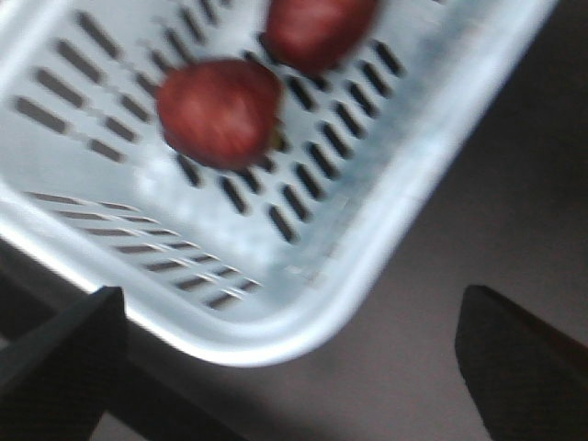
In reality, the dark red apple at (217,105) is 7.6 cm wide.
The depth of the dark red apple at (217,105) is 27.6 cm.
